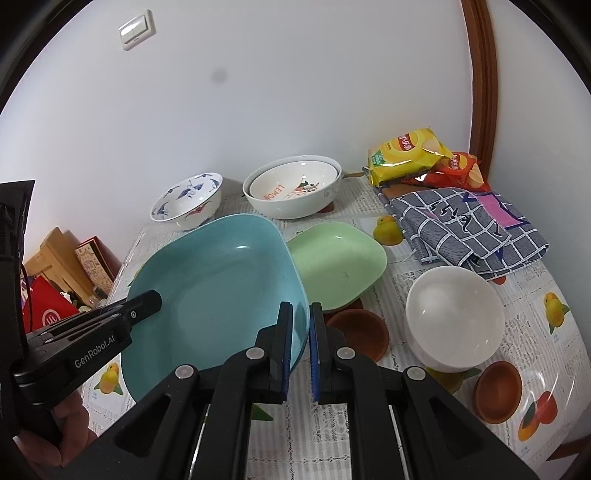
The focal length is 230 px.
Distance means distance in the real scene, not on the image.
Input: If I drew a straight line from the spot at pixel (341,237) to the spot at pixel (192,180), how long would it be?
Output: 39.4 cm
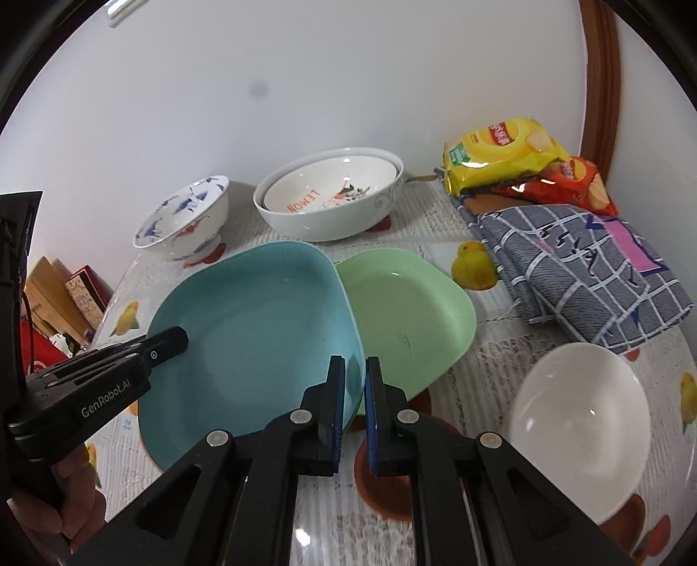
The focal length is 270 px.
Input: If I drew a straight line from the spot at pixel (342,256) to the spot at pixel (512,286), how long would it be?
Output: 18.5 cm
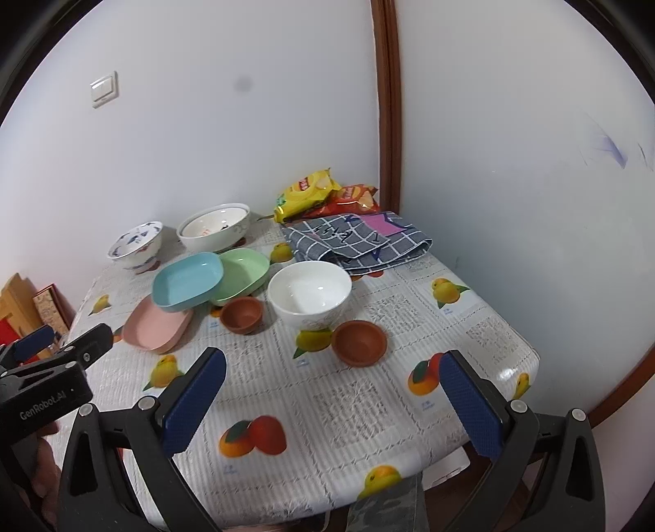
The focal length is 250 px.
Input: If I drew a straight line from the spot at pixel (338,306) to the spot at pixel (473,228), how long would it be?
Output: 41.5 cm
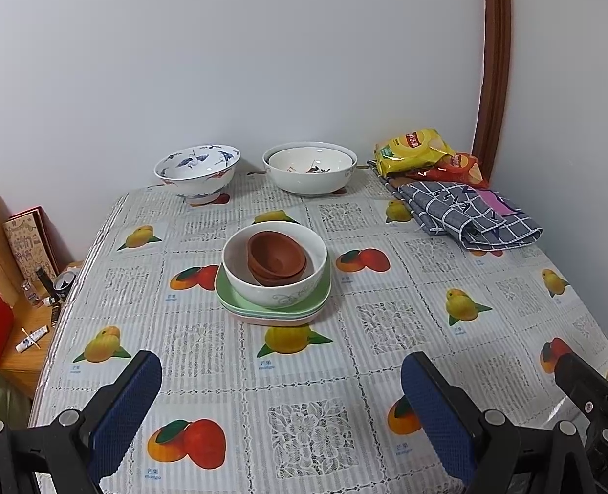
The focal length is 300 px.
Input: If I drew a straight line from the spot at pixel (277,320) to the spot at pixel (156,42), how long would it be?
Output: 63.2 cm
